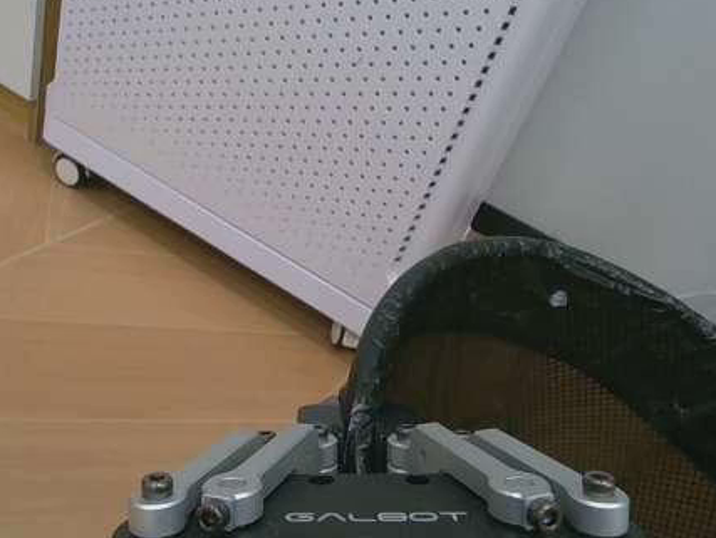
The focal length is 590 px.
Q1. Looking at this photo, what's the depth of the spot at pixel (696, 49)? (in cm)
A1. roughly 78.6 centimeters

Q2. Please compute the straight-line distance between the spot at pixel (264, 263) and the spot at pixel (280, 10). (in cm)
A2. roughly 28.7 centimeters

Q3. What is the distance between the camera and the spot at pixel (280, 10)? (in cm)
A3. roughly 58.1 centimeters

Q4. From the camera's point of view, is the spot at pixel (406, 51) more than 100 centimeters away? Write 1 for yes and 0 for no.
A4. 0

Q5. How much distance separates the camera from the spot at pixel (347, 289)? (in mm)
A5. roughly 682 millimeters

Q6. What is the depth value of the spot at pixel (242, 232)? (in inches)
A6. roughly 28.0 inches

